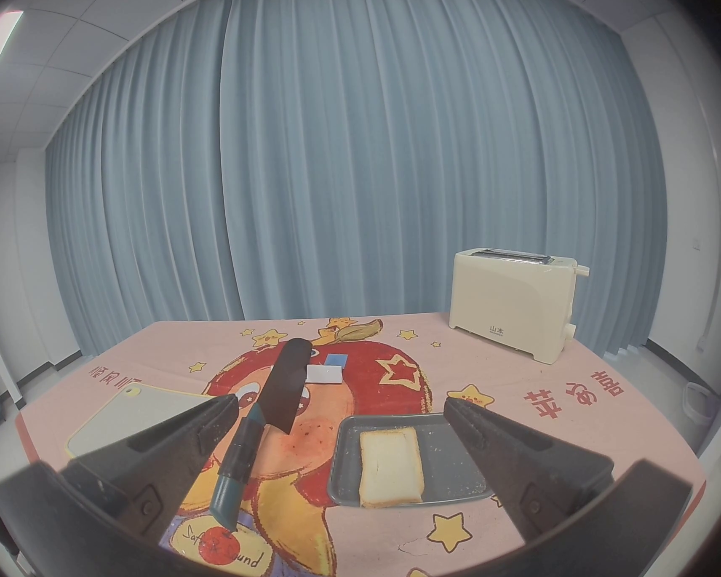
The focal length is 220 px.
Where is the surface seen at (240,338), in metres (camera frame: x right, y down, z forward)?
(-0.284, 0.119, 0.468)

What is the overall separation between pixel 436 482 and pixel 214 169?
1329 mm

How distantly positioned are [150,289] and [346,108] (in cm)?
163.0

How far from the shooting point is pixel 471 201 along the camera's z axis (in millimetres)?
911

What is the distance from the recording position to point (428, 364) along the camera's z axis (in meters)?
0.35

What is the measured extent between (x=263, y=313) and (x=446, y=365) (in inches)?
39.68

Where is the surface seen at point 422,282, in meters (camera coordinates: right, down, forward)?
(0.292, -0.029, 1.018)

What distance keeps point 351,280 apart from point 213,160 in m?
0.93

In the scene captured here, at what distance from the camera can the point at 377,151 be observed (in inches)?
33.62

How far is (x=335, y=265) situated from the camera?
100.9 cm

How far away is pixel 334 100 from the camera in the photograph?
0.79 m

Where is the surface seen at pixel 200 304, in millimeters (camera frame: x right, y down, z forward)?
(-961, 96, 1121)

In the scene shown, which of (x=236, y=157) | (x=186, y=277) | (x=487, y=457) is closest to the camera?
(x=487, y=457)

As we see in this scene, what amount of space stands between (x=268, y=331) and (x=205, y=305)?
34.88 inches

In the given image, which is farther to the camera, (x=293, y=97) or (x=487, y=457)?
(x=293, y=97)

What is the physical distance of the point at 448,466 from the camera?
6.77 inches

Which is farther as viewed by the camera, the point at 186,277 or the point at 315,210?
the point at 186,277

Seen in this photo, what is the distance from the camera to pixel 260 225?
3.185ft

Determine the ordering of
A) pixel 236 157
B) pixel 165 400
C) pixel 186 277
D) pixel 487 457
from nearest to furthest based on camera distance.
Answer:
pixel 487 457
pixel 165 400
pixel 236 157
pixel 186 277

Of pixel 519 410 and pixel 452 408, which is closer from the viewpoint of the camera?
pixel 452 408

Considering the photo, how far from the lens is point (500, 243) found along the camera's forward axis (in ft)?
3.08

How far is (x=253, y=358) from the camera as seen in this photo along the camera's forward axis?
390 millimetres

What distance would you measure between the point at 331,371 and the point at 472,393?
20.6cm
